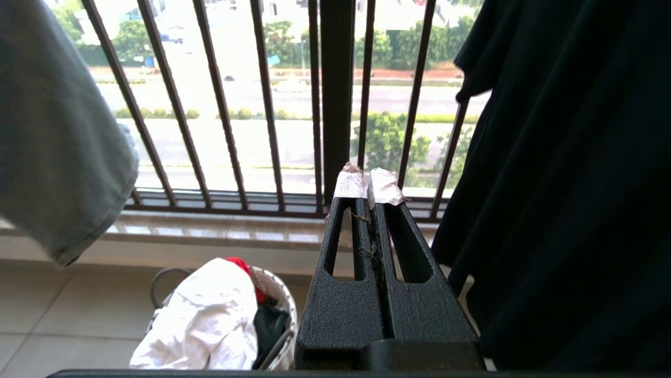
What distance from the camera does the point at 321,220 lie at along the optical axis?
1.277 m

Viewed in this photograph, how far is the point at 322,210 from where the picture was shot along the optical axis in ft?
4.124

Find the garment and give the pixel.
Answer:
(53, 132)
